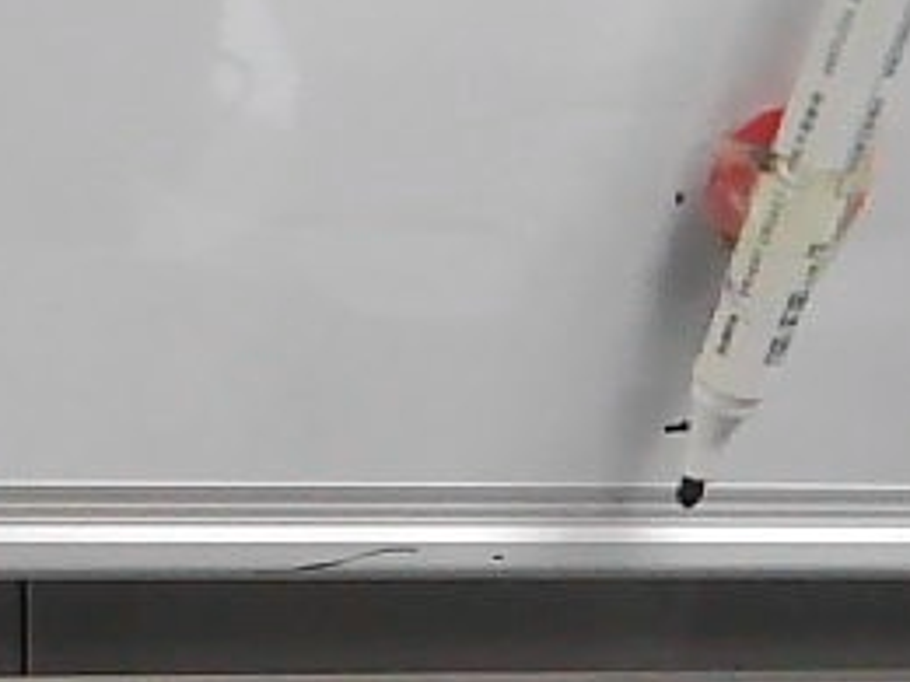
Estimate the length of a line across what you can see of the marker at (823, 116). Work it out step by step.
Actual size ≈ 1.4 cm
Edge pixels: (790, 104), (872, 134)
Size in the image = √((872 - 790)² + (134 - 104)²) = 87 px
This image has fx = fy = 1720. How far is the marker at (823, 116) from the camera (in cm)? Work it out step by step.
Depth = focal length × actual size / size in the image = 1720 × 1.4 / 87 = 27.7 cm
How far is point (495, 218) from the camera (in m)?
0.312
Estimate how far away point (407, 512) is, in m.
0.339
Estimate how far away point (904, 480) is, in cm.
35.3
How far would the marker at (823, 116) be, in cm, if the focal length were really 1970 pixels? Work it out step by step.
Depth = focal length × actual size / size in the image = 1970 × 1.4 / 87 = 31.7 cm
